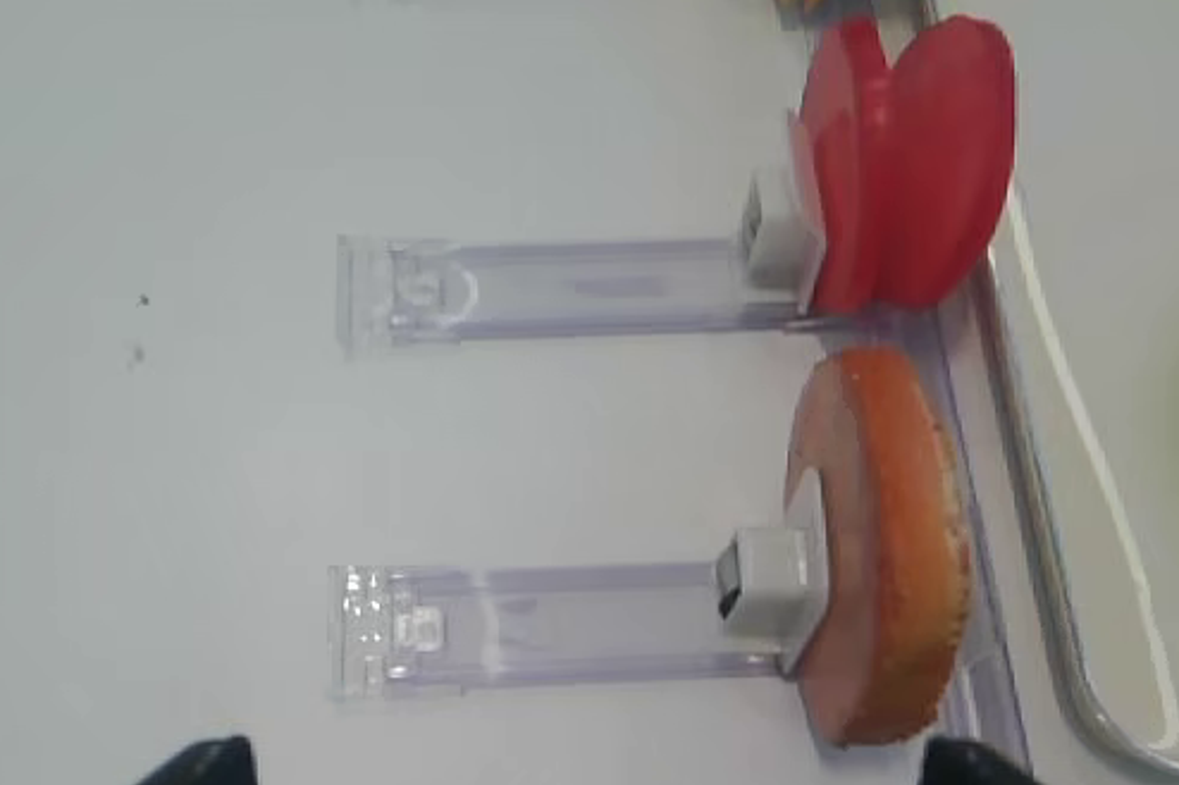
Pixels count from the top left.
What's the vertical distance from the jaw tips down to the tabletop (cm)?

about 19.0 centimeters

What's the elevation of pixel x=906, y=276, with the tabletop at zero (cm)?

about 4.2 centimeters

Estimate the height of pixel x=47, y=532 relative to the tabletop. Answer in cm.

about 0.0 centimeters

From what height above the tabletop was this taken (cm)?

about 31.1 centimeters

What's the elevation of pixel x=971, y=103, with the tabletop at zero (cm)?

about 7.9 centimeters

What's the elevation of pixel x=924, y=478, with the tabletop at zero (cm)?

about 9.6 centimeters

